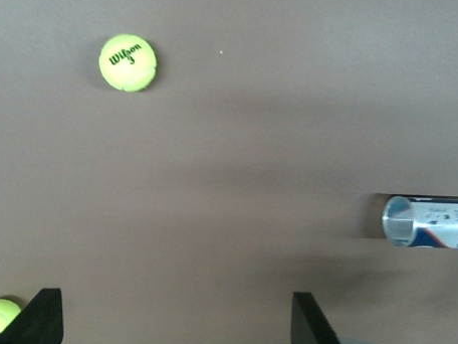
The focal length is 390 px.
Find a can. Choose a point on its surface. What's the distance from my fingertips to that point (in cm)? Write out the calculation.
Where the fingertips would meet: at (177, 313), depth ≈ 16.4 cm
Can: at (455, 221), depth ≈ 53.5 cm
Ahead = object depth − fingertip depth = 53.5 − 16.4 = 37.1 cm
Right of the fingertips ≈ 36.2 cm
Down from the fingertips ≈ 1.5 cm
Straight-line distance = √(ahead² + right² + down²) = √(37.1² + 36.2² + 1.5²) = 51.9 cm
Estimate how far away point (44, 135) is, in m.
0.526
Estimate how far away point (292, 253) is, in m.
0.610
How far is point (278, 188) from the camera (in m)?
0.579
